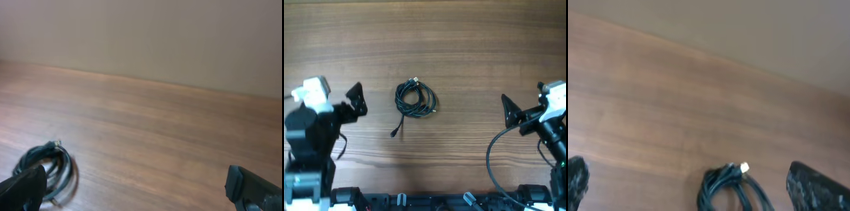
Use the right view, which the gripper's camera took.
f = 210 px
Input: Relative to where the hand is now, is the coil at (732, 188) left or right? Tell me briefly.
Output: My answer: right.
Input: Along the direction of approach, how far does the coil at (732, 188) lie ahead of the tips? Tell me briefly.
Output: About 198 mm along the axis.
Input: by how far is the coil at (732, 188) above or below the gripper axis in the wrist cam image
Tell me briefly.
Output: Around 250 mm down, I think.
